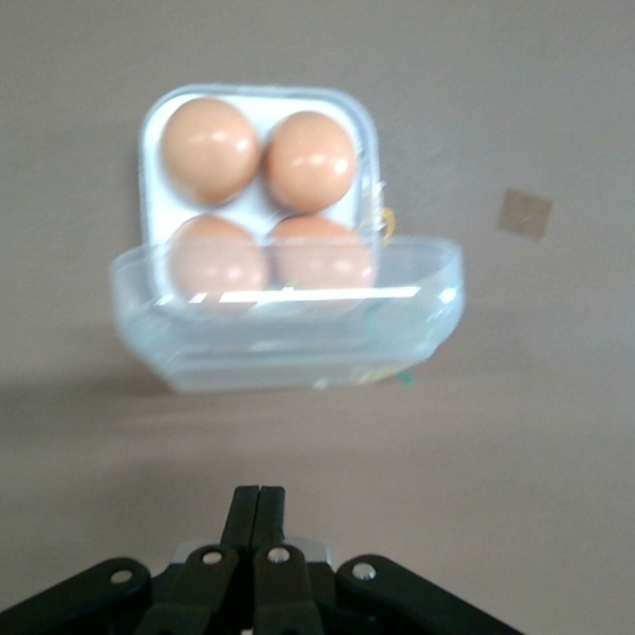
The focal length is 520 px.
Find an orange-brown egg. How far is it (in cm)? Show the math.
Pixel: (215, 259)
Edge pixels: (168, 253), (268, 270)
Apparent size = √((268 − 168)² + (270 − 253)²) = 101 px
Actual size ≈ 4.3 cm
Distance from the camera = focal length × actual size / apparent size = 520 × 4.3 / 101 = 22.1 cm
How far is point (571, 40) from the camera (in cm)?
27.7
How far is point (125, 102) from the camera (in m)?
0.25
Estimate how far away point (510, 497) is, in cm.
29.4
